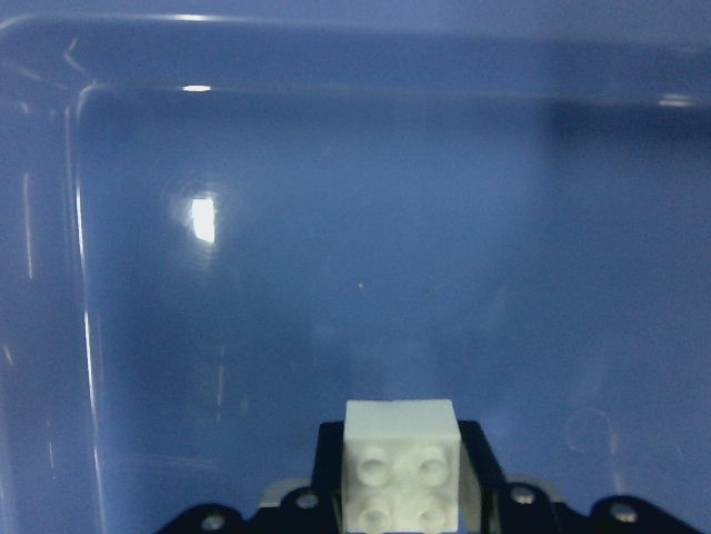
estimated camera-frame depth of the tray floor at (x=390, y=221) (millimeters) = 161
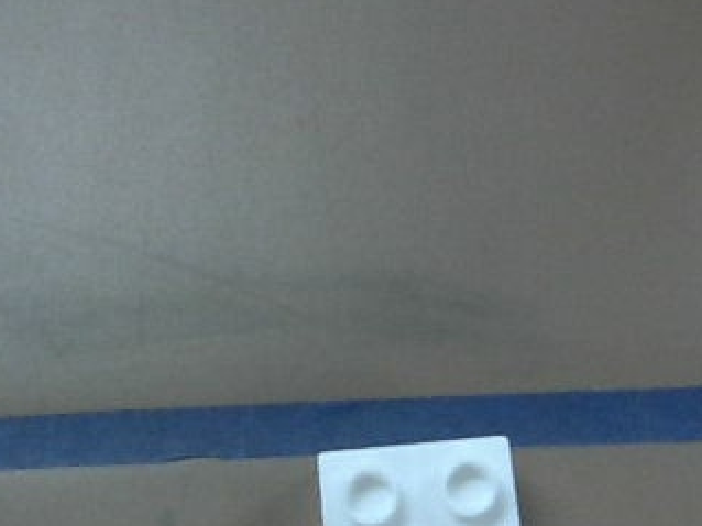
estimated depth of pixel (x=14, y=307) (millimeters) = 197
